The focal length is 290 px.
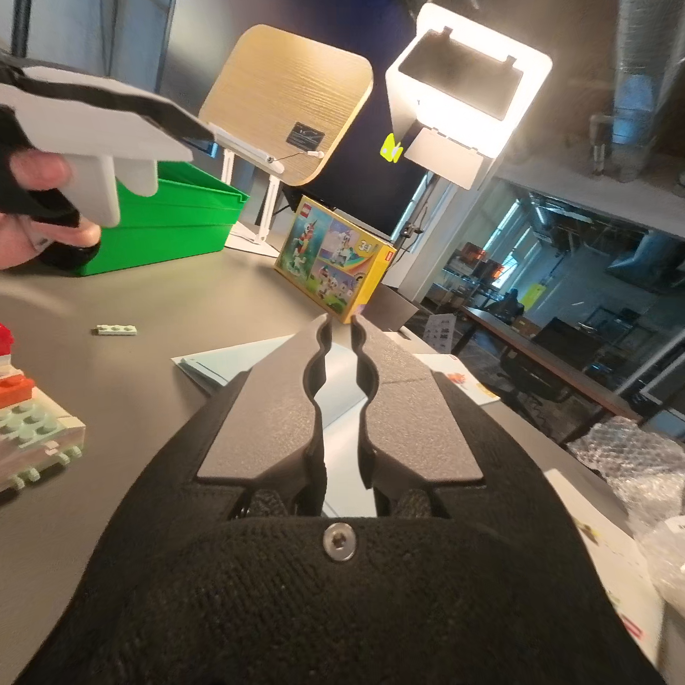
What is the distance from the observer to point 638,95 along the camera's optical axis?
7.847 feet

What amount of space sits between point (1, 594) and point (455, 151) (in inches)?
33.74

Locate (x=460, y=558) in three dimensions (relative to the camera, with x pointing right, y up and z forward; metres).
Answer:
(0.020, -0.036, 0.048)

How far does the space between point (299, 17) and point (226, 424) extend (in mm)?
1806

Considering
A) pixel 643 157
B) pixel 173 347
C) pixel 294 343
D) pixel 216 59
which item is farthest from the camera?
pixel 643 157

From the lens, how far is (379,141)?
178.1cm

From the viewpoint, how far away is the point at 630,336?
4649mm

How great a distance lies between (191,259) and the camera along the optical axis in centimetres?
41.4

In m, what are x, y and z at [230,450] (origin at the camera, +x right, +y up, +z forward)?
(-0.027, -0.026, 0.070)

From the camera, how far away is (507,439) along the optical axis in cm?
7.3

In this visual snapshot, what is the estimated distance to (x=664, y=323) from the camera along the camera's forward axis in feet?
14.48

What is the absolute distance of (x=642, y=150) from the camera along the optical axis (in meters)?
2.96

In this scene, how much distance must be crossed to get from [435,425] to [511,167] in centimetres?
588.6

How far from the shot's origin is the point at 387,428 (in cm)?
7.6

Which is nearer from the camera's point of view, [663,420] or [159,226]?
[159,226]

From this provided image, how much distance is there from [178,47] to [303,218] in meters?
1.17

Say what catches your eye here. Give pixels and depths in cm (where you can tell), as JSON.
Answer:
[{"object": "instruction booklet", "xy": [237, 365]}, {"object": "grey table", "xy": [148, 370], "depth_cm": 21.1}]

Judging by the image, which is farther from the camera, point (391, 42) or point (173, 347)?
point (391, 42)
